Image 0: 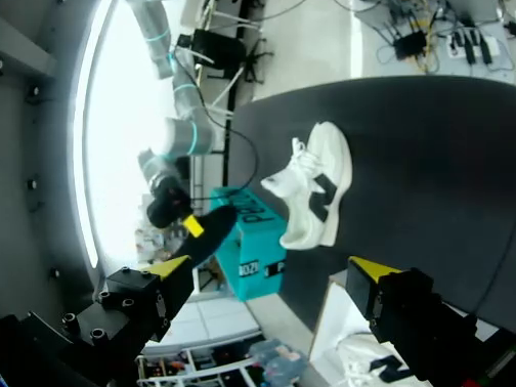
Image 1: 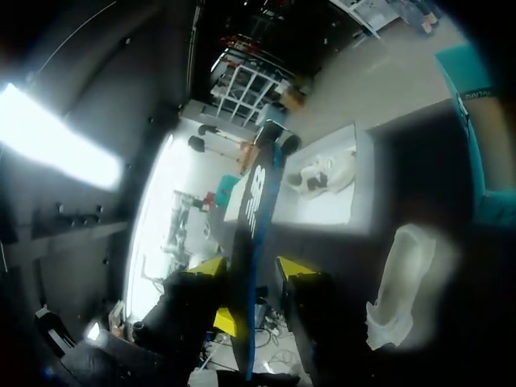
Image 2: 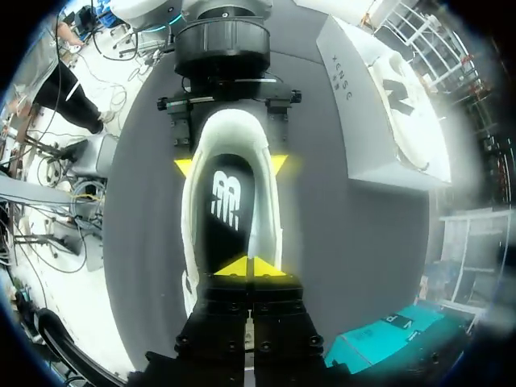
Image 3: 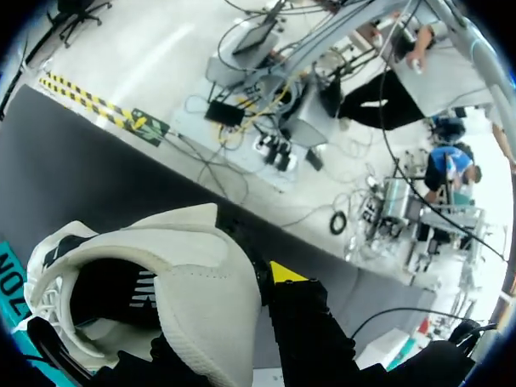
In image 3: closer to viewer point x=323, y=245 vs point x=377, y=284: Point x=377, y=284.
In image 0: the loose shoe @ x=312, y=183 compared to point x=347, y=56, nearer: The loose shoe @ x=312, y=183.
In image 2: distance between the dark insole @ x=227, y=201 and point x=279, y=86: 0.126m.
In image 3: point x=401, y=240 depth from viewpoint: 1.638m.
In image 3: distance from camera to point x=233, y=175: 1.014m.
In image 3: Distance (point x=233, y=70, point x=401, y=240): 2.402m.
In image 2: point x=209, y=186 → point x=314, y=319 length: 0.254m.
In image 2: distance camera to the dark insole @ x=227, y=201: 0.170m.
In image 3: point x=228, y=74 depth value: 0.728m.
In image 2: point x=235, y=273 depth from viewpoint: 0.088m.
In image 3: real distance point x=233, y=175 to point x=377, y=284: 0.884m.
